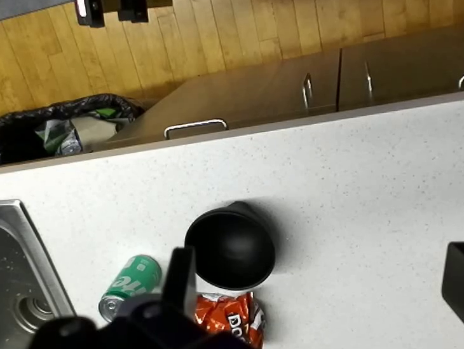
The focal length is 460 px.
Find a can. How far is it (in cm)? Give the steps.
Pixel: (136, 281)
Edge pixels: (101, 314), (154, 260)
Apparent size = √((154 - 101)² + (314 - 260)²) = 76 px
True size ≈ 11.1 cm
Depth = focal length · true size / apparent size = 460 · 11.1 / 76 = 67.2 cm
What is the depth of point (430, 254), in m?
0.614
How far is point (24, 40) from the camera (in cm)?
151.6
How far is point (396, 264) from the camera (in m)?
0.632
